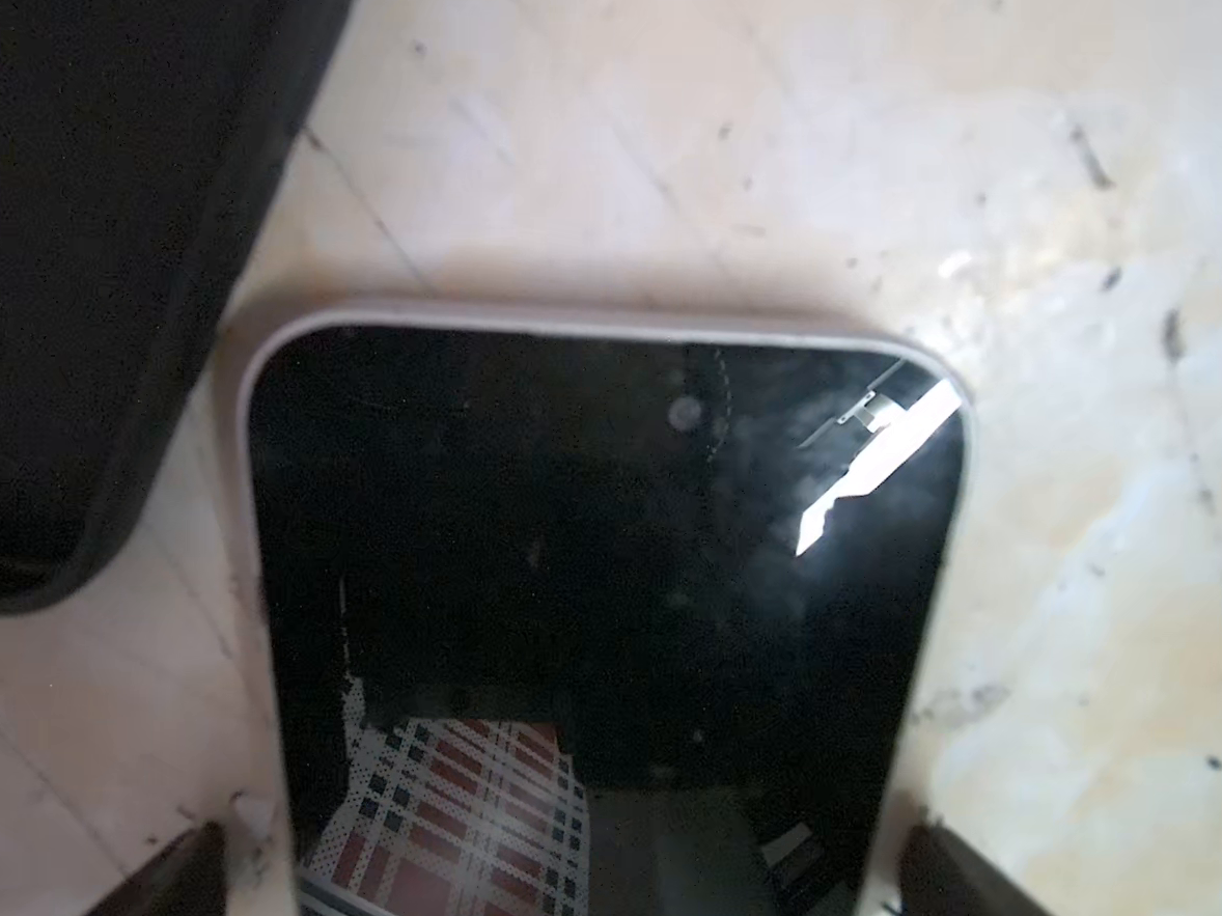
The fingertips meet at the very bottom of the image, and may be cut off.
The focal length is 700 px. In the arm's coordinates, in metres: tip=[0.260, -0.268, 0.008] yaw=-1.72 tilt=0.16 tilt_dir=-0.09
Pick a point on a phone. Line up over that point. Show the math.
Phone: at (593, 536)
Spot straight below the gripper: (557, 877)
Offset right in the picture ≈ 0.004 m
Offset up in the picture ≈ 0.049 m
Picture right, in the arm's axes = (cos(yaw), sin(yaw)) = (cos(-1.72), sin(-1.72)) = (-0.149, -0.989)
Picture up, in the arm's axes = (-sin(yaw), cos(yaw)) = (0.989, -0.149)
Move = offset right × picture right + offset up × picture up = 0.004 × (-0.149, -0.989) + 0.049 × (0.989, -0.149) = (0.048, -0.011) m
Target = tip + move = (0.260, -0.268) + (0.048, -0.011) = (0.308, -0.279) m
Distance to move = √(0.048² + (-0.011)²) = 0.049 m
Lined up before moving (within 0.02 m)? 0.049 ≥ 0.02, so no
